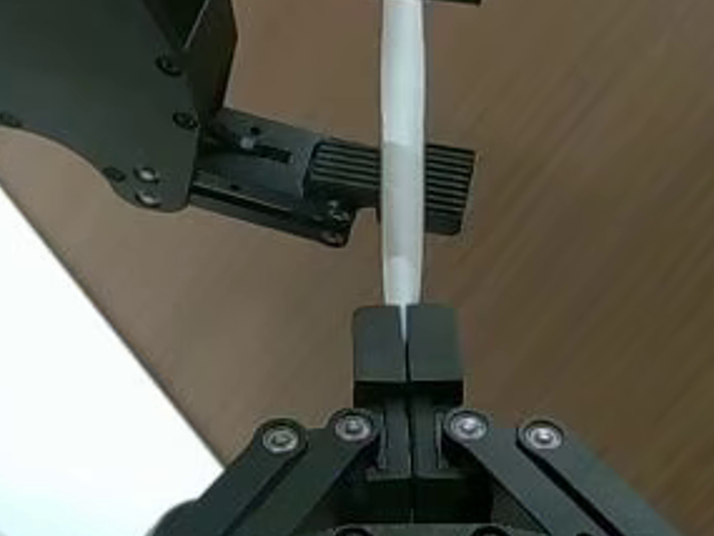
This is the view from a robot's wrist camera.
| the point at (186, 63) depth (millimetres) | 184 |
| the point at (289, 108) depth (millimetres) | 557 |
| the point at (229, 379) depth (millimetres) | 569 |
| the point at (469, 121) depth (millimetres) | 498 |
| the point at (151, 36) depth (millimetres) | 179 |
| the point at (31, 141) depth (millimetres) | 664 |
